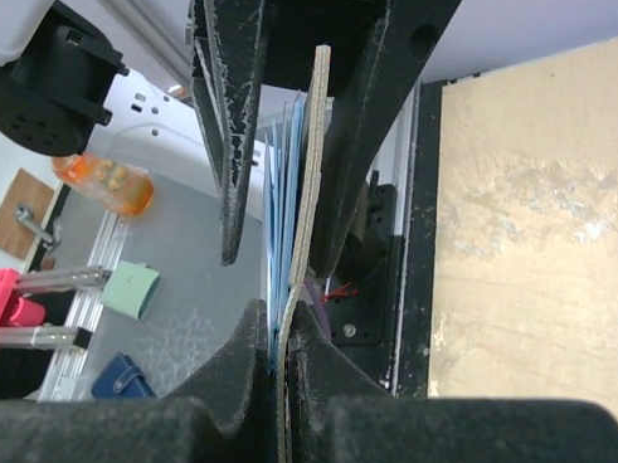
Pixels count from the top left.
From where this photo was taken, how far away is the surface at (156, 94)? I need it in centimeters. 39.0 centimeters.
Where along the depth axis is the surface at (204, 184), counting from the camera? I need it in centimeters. 42.8 centimeters.
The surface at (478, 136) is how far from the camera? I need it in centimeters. 59.0 centimeters.
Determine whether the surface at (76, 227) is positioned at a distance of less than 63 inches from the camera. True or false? False.
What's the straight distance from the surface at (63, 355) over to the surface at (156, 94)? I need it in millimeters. 567 millimeters.
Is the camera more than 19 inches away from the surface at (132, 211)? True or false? True.
